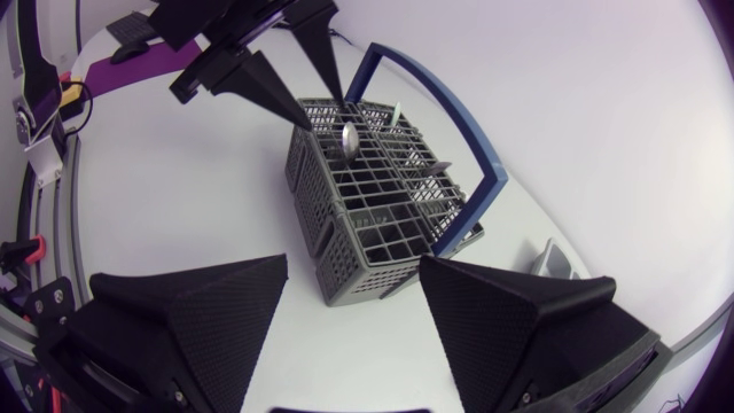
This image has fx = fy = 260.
Out of the spot at pixel [254, 379] and the spot at pixel [416, 298], the one further from the camera is the spot at pixel [416, 298].
The estimated depth of the spot at pixel [492, 142] from the camera is 0.67 m.
Between the spot at pixel [334, 215] and the spot at pixel [435, 22], the more distant from the lens is the spot at pixel [435, 22].
In camera coordinates, the spot at pixel [270, 280] has a depth of 0.09 m.
The spot at pixel [194, 102] appears at a camera distance of 0.40 m.
Measured in 3D, the distance from the spot at pixel [435, 22] to the spot at pixel [194, 102] is 0.69 m.
